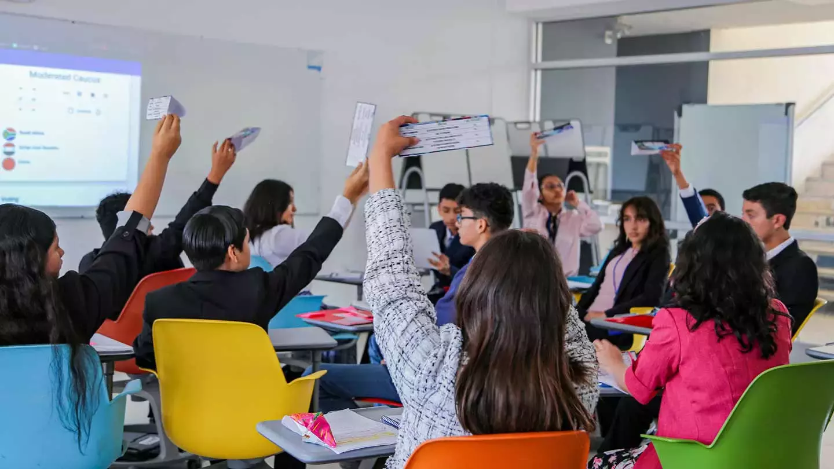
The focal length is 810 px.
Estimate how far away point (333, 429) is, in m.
2.01
